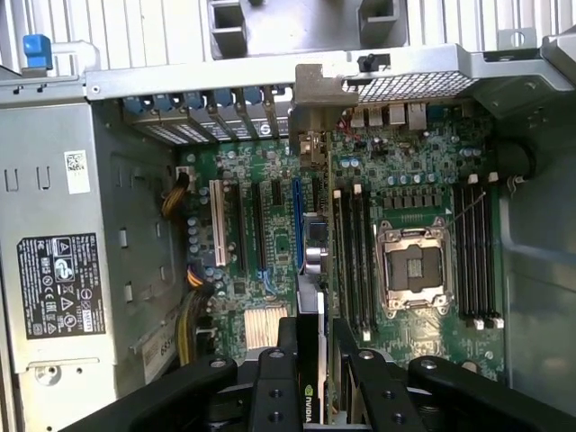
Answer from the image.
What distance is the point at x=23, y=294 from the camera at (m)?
0.220 m

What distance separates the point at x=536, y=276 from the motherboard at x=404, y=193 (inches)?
5.4 in

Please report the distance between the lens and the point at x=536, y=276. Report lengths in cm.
31.5 cm

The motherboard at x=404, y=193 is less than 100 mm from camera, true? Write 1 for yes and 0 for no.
0

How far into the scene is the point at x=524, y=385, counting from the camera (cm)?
34.4 cm

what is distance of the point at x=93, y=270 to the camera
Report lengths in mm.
220 mm

